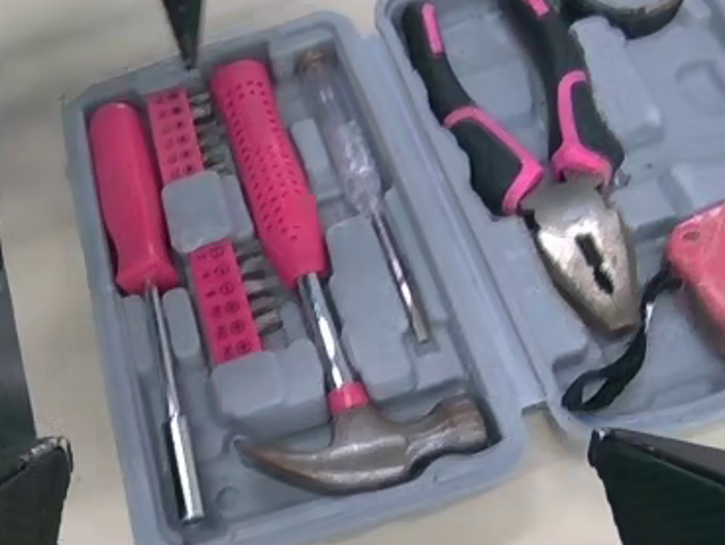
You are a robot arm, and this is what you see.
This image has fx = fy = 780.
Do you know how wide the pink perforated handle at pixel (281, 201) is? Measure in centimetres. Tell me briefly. The real width of the pink perforated handle at pixel (281, 201) is roughly 2.2 cm.
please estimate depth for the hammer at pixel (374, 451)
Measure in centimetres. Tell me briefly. The distance from the camera to the hammer at pixel (374, 451) is 22.9 cm.
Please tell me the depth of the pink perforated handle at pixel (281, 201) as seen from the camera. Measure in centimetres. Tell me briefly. Measured from the camera, the pink perforated handle at pixel (281, 201) is 27.0 cm away.
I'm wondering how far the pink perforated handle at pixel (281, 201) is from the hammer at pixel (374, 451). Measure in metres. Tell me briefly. Straight-line distance, the hammer at pixel (374, 451) to the pink perforated handle at pixel (281, 201): 0.097 m.
